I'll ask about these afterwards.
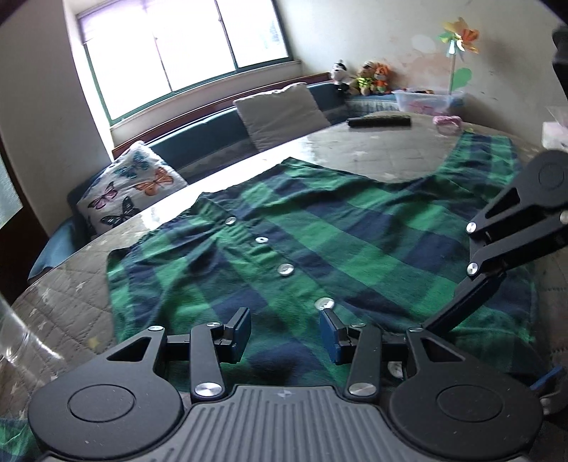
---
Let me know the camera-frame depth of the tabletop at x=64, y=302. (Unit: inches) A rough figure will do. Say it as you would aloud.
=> twelve inches
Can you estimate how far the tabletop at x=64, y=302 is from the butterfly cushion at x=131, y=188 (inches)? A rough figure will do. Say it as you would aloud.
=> forty-nine inches
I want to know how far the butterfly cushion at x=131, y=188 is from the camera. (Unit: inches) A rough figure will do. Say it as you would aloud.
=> fifty-two inches
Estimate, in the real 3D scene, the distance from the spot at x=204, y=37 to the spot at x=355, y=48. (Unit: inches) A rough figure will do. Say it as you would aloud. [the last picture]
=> fifty-nine inches
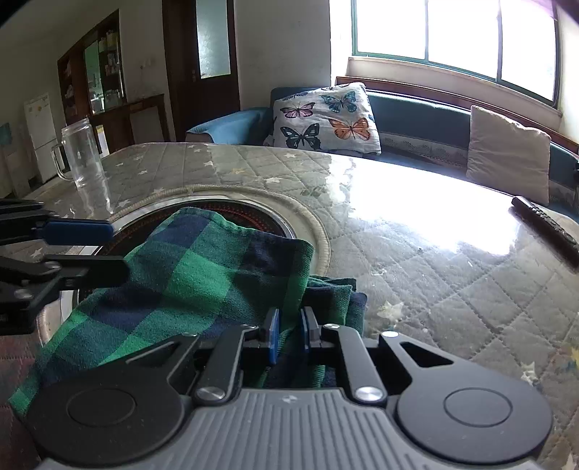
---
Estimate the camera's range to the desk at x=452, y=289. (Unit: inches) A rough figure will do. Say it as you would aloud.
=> eight inches
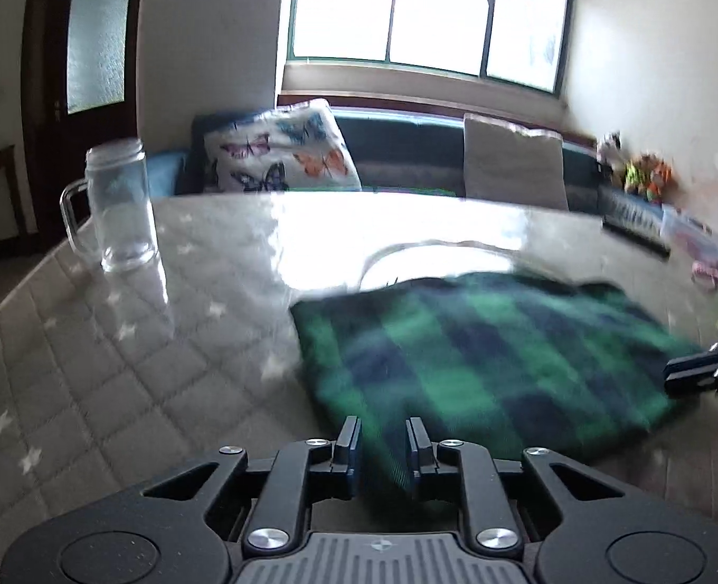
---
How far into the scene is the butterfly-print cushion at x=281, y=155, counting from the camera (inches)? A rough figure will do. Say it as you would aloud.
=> sixty-three inches
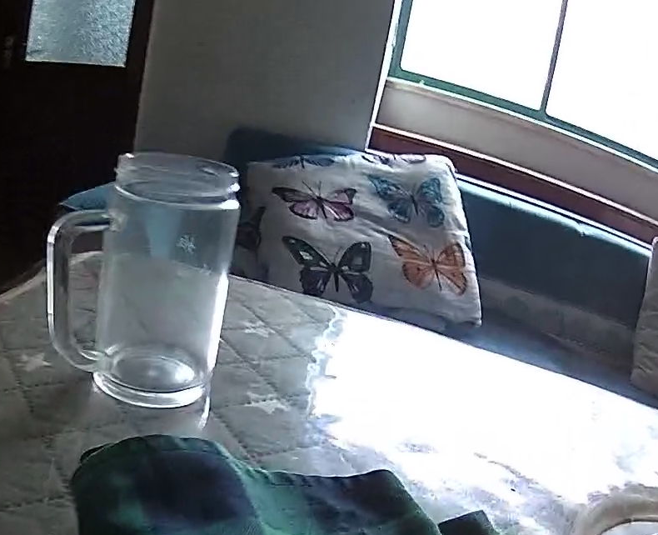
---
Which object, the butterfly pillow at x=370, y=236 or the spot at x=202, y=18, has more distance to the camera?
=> the spot at x=202, y=18
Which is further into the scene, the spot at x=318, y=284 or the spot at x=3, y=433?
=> the spot at x=318, y=284
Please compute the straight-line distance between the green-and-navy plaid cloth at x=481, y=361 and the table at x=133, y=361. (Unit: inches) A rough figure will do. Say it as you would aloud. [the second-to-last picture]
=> eleven inches
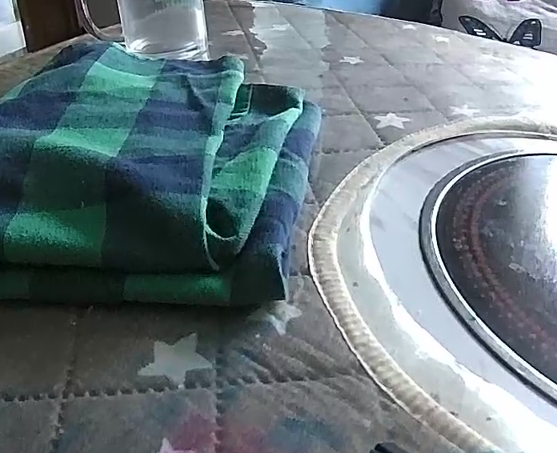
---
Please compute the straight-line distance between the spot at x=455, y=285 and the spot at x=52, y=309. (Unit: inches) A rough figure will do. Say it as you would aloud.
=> seven inches
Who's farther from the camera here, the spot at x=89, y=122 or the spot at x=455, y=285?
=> the spot at x=89, y=122
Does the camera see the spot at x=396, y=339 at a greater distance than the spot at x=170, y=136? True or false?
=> false
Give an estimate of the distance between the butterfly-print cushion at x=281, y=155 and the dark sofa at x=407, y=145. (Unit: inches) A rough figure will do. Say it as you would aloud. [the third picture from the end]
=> twenty-seven inches
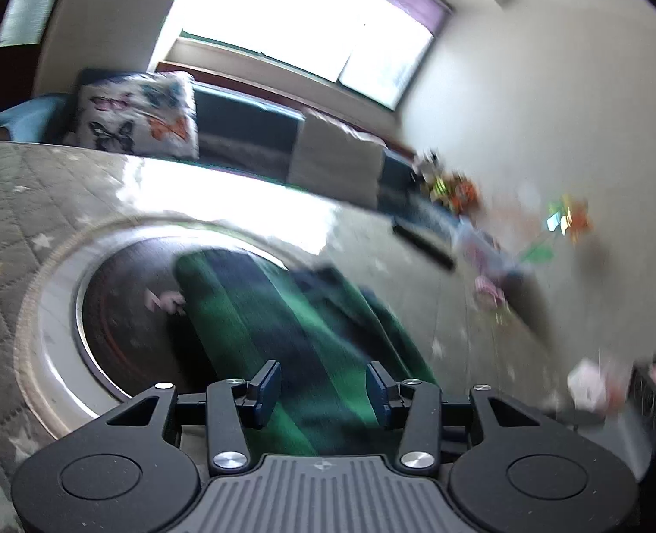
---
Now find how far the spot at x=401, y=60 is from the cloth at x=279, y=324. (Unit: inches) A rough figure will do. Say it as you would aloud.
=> one hundred twenty-two inches
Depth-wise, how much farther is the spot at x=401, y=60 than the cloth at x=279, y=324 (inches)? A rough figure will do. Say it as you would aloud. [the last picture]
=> ninety inches
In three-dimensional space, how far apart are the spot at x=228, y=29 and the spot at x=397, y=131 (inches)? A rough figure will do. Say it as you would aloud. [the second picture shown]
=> sixty-three inches
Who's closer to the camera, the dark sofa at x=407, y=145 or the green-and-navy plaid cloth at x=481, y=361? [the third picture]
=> the green-and-navy plaid cloth
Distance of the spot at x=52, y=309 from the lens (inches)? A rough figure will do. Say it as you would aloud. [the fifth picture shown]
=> nine inches
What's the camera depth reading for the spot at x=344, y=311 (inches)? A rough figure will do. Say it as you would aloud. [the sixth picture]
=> eleven inches
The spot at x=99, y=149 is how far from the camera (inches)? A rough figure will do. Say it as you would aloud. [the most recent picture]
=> forty-two inches
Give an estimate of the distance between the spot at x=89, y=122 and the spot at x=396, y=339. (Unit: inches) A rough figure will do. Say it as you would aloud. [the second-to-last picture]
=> eight inches
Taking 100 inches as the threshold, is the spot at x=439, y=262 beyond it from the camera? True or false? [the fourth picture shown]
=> false
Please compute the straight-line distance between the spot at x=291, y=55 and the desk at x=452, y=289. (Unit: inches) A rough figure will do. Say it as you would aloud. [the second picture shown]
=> eighty-one inches
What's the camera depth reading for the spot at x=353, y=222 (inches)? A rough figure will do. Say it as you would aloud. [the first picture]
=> eleven inches
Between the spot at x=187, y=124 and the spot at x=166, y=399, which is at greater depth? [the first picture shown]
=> the spot at x=187, y=124
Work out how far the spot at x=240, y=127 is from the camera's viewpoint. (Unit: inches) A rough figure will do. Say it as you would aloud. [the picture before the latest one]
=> thirteen inches
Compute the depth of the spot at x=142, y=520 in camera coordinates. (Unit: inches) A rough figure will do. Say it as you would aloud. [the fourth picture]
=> eight inches
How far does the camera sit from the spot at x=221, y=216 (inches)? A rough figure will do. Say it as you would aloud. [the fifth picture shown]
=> ten inches
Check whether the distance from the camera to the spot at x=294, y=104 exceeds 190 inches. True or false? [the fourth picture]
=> false
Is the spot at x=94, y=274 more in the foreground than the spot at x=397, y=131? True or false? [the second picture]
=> true
